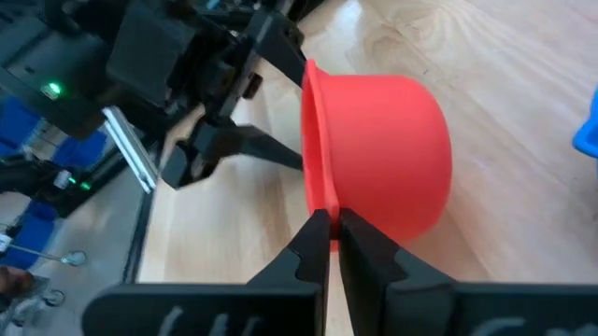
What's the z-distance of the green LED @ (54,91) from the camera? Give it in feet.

0.6 feet.

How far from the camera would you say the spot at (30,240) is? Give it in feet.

7.8 feet.

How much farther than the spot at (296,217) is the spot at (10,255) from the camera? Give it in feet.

6.7 feet.

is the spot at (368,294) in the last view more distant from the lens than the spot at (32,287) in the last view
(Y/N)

N.

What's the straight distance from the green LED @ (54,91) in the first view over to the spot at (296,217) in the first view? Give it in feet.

0.5 feet.

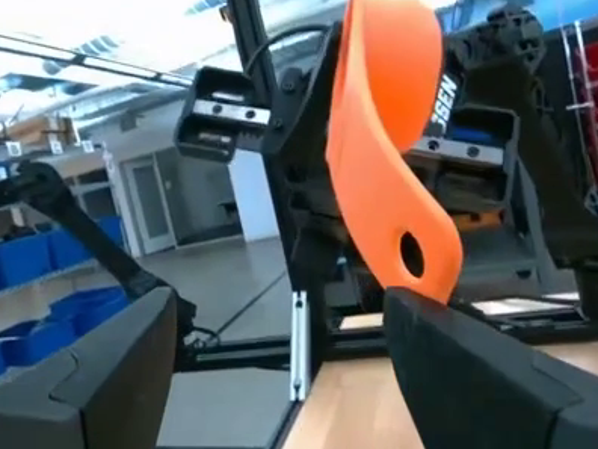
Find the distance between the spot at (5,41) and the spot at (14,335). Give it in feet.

6.6 feet.

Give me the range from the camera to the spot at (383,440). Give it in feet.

1.6 feet.

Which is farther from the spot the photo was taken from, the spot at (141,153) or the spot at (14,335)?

The spot at (141,153).

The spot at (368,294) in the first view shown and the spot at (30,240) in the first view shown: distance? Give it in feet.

10.5 feet.

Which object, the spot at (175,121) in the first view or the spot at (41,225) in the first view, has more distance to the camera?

The spot at (41,225) in the first view.

